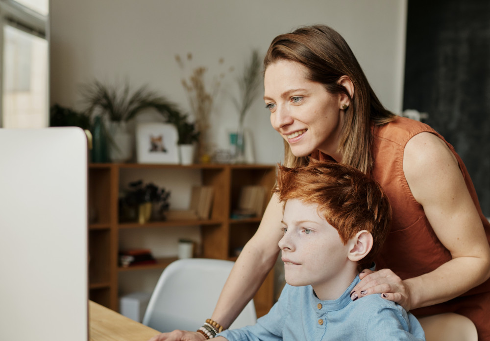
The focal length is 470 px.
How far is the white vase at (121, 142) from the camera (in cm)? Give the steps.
Endpoints: (120, 122), (122, 162)
True span ≈ 28.7 cm
Span in pixels = √((122 - 120)² + (162 - 122)²) = 40 px
Depth = focal length × true span / span in pixels = 470 × 28.7 / 40 = 337.2 cm
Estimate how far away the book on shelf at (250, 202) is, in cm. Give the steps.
Endpoints: (232, 212), (262, 212)
True span ≈ 25.2 cm
Span in pixels = 262 - 232 = 30 px
Depth = focal length × true span / span in pixels = 470 × 25.2 / 30 = 394.8 cm
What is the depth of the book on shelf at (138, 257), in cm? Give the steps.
Endpoints: (118, 259), (152, 255)
True span ≈ 25.8 cm
Span in pixels = √((152 - 118)² + (259 - 255)²) = 34 px
Depth = focal length × true span / span in pixels = 470 × 25.8 / 34 = 356.6 cm
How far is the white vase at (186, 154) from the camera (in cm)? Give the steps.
Endpoints: (186, 144), (186, 165)
True span ≈ 16.2 cm
Span in pixels = 165 - 144 = 21 px
Depth = focal length × true span / span in pixels = 470 × 16.2 / 21 = 362.6 cm
